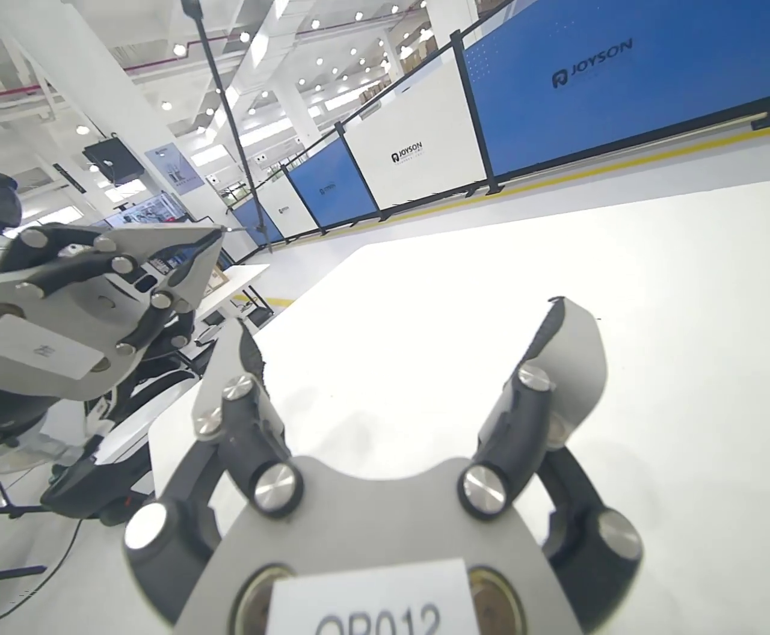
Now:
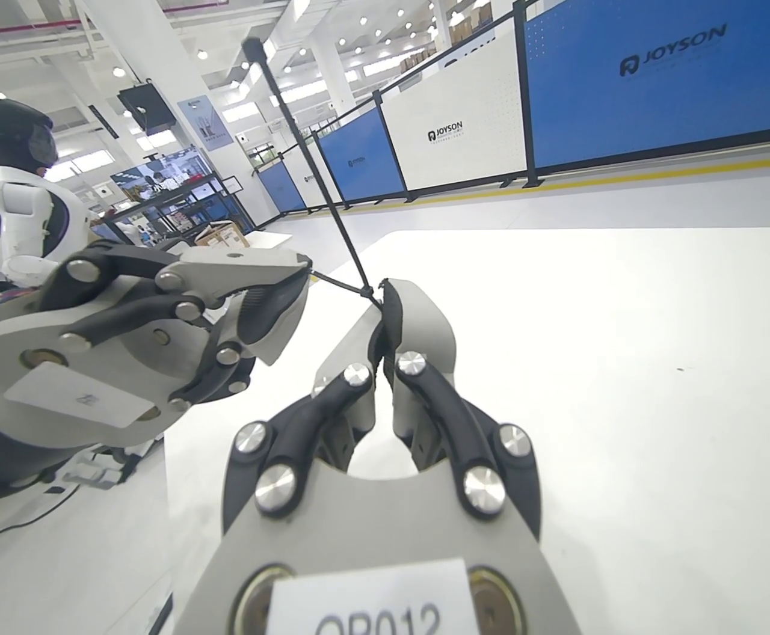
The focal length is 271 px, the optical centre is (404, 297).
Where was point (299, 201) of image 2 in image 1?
[276, 232]
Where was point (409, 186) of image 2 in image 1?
[381, 206]
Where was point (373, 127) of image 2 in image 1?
[339, 155]
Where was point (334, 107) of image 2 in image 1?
[301, 141]
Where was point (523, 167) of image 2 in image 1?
[483, 176]
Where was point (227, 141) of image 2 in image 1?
[198, 184]
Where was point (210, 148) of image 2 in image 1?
[181, 192]
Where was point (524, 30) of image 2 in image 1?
[463, 57]
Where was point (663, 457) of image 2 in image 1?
hidden
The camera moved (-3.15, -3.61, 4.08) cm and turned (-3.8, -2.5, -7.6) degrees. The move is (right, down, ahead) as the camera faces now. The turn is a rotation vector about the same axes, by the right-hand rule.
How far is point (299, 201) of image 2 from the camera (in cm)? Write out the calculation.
Match in image 1: (276, 232)
Lens distortion: small
Without the rotation = (276, 232) rotated by (3.8, 2.5, 7.6) degrees = (299, 198)
Parallax in y = 198 - 201 = -3 px, too small to triangulate
Depth by eye ~ 406.9 cm
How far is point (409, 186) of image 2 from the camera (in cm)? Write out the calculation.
Match in image 1: (381, 206)
Lens distortion: small
Without the rotation = (381, 206) rotated by (3.8, 2.5, 7.6) degrees = (406, 184)
Parallax in x = 406 - 409 = -3 px, too small to triangulate
Depth by eye ~ 266.2 cm
